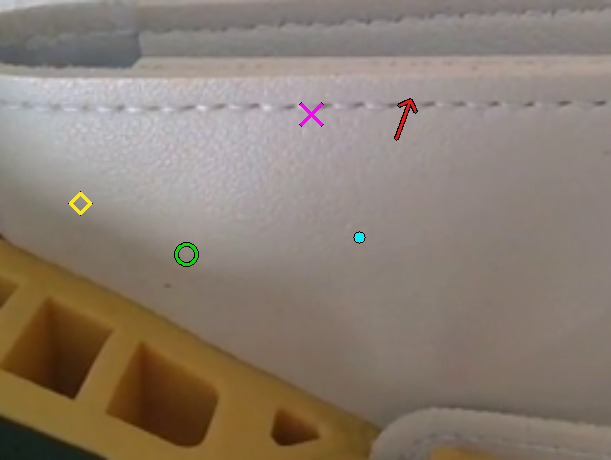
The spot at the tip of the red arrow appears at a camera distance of 7.2 centimetres.
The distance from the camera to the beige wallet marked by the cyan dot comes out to 8.0 centimetres.
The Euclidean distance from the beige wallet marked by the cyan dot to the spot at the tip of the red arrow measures 1.5 centimetres.
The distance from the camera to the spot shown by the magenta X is 7.4 centimetres.
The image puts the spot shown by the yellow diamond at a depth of 8.8 centimetres.
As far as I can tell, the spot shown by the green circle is 8.8 centimetres from the camera.
